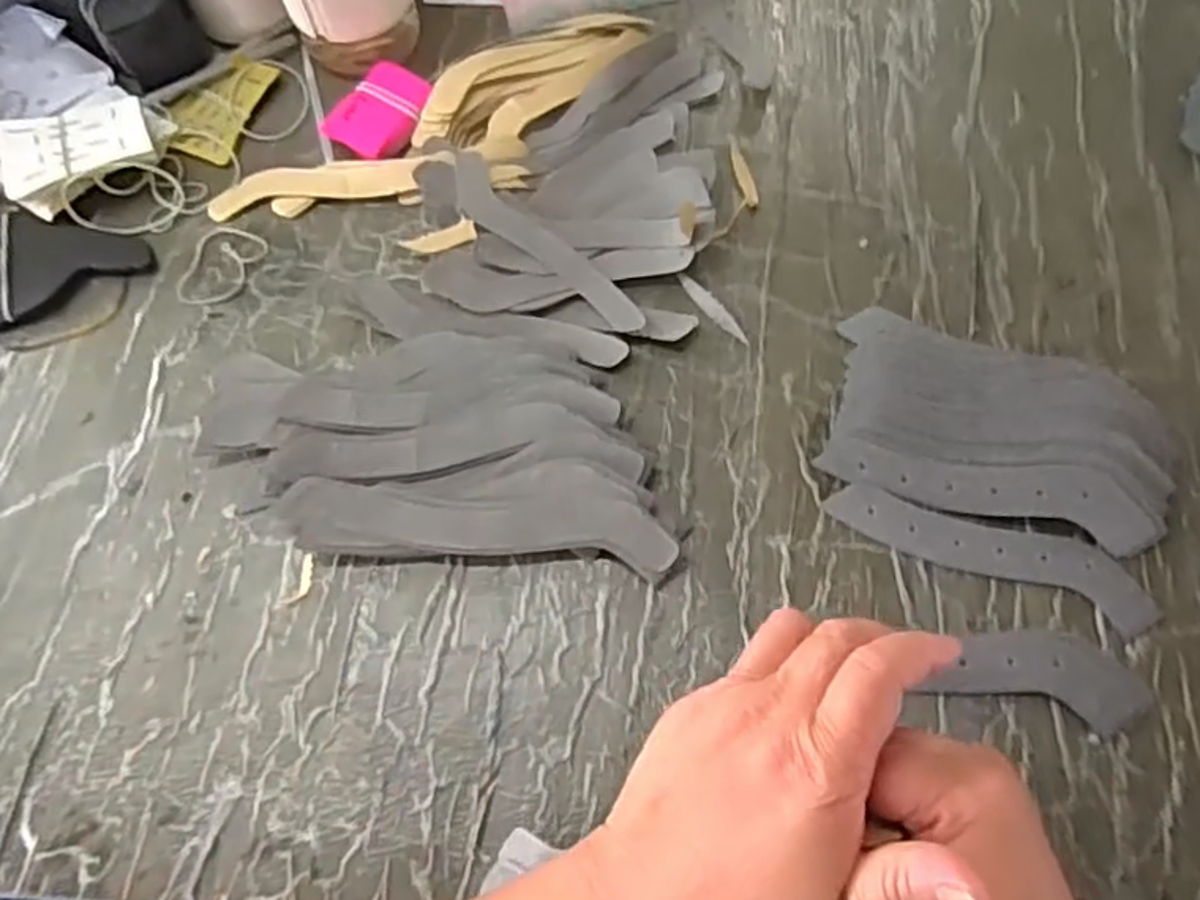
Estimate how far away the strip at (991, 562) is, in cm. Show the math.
Edge pixels: (834, 493), (1158, 618)
True span ≈ 18.0 cm
Apparent span = sqrt((1158 - 834)^2 + (618 - 493)^2) = 347 px
Focal length ≈ 900 px
Distance from the camera = focal length * true span / apparent span = 900 * 18.0 / 347 = 46.7 cm
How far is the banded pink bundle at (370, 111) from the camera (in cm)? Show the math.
Edge pixels: (409, 68), (351, 156)
True span ≈ 6.8 cm
Apparent span = sqrt((409 - 351)^2 + (156 - 68)^2) = 105 px
Distance from the camera = focal length * true span / apparent span = 900 * 6.8 / 105 = 58.3 cm
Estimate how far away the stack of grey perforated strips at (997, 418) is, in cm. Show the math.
Edge pixels: (841, 392), (1177, 481)
True span ≈ 18.7 cm
Apparent span = sqrt((1177 - 841)^2 + (481 - 392)^2) = 348 px
Distance from the camera = focal length * true span / apparent span = 900 * 18.7 / 348 = 48.4 cm
